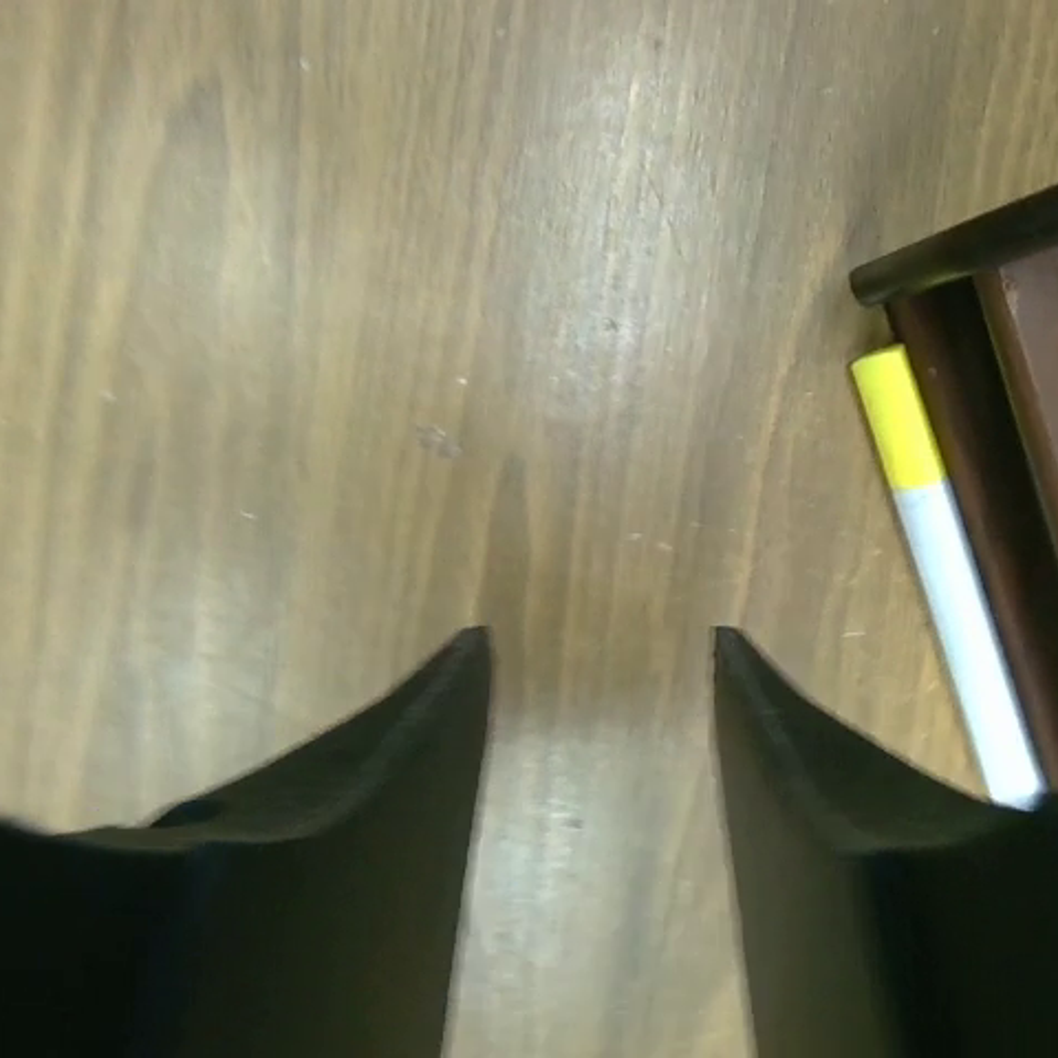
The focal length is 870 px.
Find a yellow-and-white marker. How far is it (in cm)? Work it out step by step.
Pixel: (884, 380)
Opposite edges: (923, 588), (976, 571)
Apparent size = sqrt((976 - 923)**2 + (588 - 571)**2) = 56 px
True size ~ 1.2 cm
Distance from the camera = focal length * true size / apparent size = 870 * 1.2 / 56 = 18.6 cm
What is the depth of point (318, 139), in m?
0.168
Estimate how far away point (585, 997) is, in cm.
19.8
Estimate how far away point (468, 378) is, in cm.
17.8
